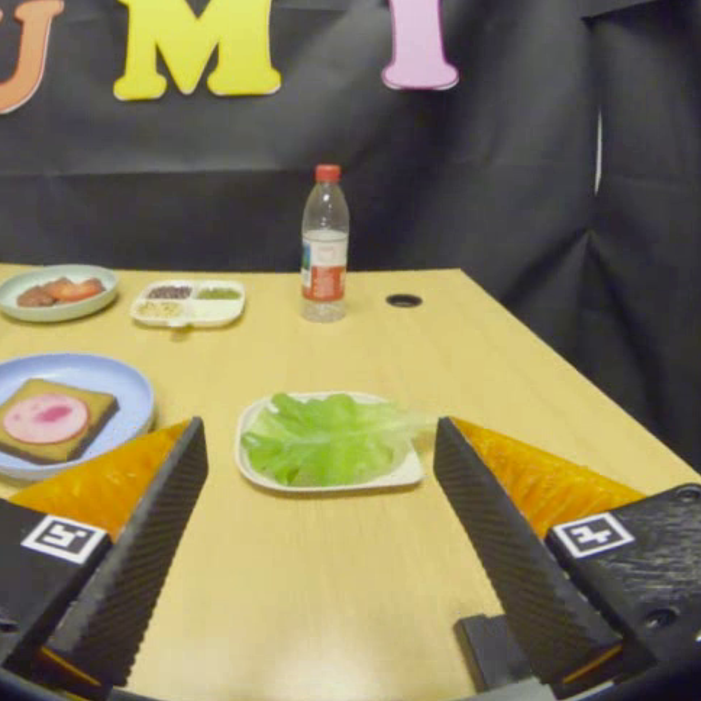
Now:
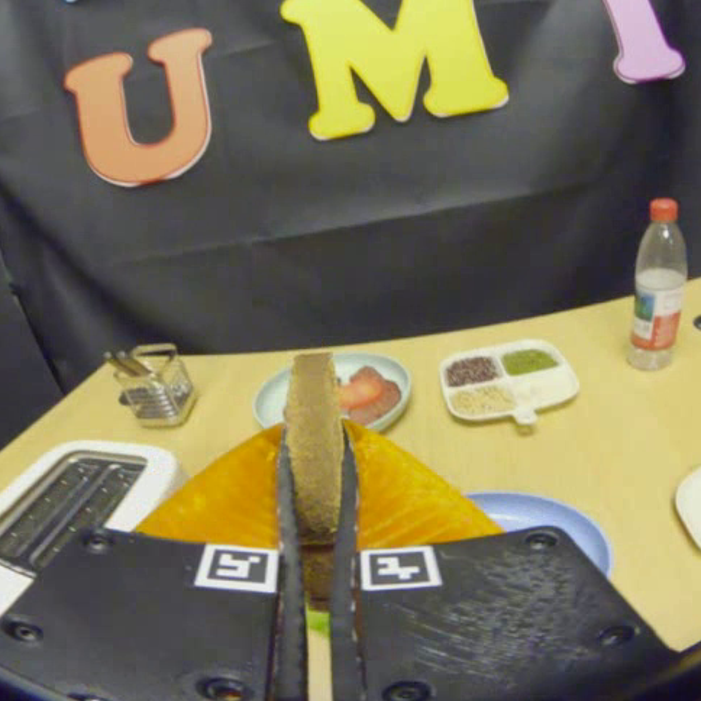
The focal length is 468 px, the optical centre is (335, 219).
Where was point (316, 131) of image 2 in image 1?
[118, 92]
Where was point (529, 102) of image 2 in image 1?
[298, 93]
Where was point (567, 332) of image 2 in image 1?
[270, 283]
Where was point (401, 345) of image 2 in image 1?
[139, 273]
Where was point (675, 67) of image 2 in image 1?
[446, 81]
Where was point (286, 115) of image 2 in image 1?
[99, 76]
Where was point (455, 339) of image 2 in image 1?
[182, 275]
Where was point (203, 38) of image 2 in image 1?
[57, 6]
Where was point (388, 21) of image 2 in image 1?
[197, 11]
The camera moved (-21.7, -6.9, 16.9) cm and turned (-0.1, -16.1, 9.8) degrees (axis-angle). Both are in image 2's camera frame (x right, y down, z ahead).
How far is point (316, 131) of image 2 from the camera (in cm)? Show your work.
In image 1: (118, 92)
Lens distortion: too large to triangulate
Estimated depth ≈ 82.0 cm
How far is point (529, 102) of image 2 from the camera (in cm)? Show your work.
In image 1: (298, 93)
Lens distortion: too large to triangulate
Estimated depth ≈ 75.1 cm
